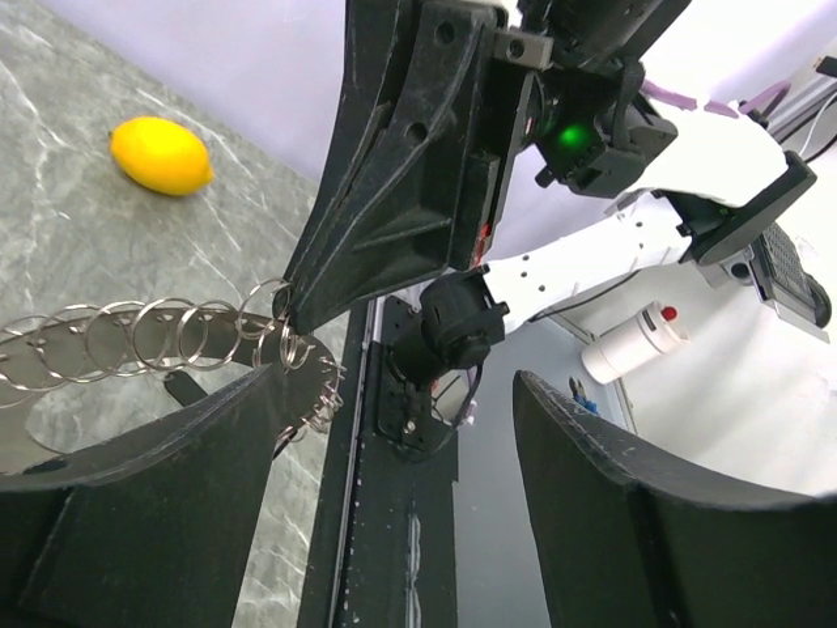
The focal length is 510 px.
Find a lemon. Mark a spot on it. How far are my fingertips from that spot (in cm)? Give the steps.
Where the fingertips would meet: at (396, 378), depth ≈ 14.9 cm
Lemon: at (158, 151), depth ≈ 47.0 cm
Forward = object depth - fingertip depth = 47.0 - 14.9 = 32.1 cm
Right of the fingertips ≈ -23.3 cm
Down from the fingertips ≈ -17.1 cm
Straight-line distance = √(forward² + right² + down²) = √(32.1² + (-23.3)² + (-17.1)²) = 43.2 cm
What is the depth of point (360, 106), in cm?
18.2
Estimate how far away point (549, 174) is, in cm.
31.4
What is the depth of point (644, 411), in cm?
129.9
